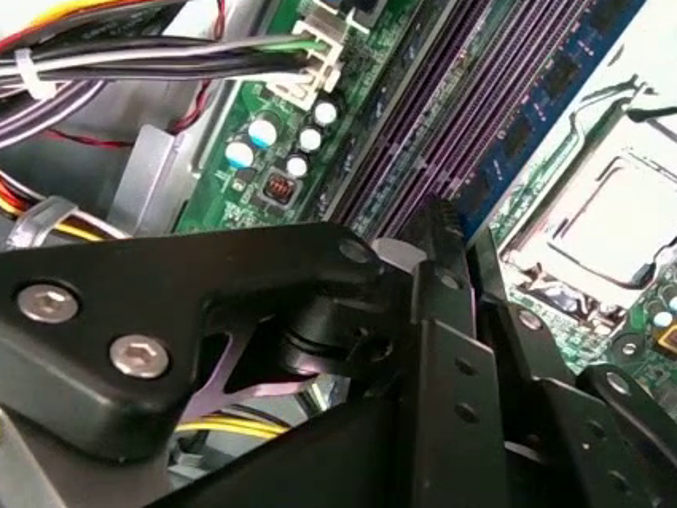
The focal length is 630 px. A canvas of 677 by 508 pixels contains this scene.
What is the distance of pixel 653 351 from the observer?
212 millimetres

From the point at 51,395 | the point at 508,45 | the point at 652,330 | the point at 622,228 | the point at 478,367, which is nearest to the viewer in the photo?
the point at 51,395

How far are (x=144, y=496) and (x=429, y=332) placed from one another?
4.8 cm

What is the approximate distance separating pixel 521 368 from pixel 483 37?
0.096 meters

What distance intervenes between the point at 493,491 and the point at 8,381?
2.22 inches

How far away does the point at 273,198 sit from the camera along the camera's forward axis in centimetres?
19.1

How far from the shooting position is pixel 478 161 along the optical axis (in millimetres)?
169

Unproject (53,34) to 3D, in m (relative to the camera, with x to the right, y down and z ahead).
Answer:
(-0.054, -0.042, 0.127)

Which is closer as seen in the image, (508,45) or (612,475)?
(612,475)

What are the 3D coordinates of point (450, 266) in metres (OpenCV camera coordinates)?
(0.024, 0.003, 0.134)

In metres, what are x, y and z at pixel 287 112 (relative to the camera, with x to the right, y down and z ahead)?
(-0.014, -0.039, 0.180)

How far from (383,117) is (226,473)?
11.2 centimetres

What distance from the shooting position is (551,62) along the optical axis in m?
0.155

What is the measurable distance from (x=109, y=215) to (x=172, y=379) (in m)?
0.147

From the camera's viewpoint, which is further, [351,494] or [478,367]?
[478,367]

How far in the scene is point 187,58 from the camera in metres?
0.131

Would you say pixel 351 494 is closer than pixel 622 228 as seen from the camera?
Yes

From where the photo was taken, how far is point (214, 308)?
0.092 metres

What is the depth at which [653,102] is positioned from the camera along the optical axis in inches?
6.72

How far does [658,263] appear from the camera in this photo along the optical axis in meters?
0.190

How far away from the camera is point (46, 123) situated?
142 millimetres

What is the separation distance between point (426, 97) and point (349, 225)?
45mm

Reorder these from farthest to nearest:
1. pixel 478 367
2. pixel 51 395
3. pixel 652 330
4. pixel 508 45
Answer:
pixel 652 330
pixel 508 45
pixel 478 367
pixel 51 395
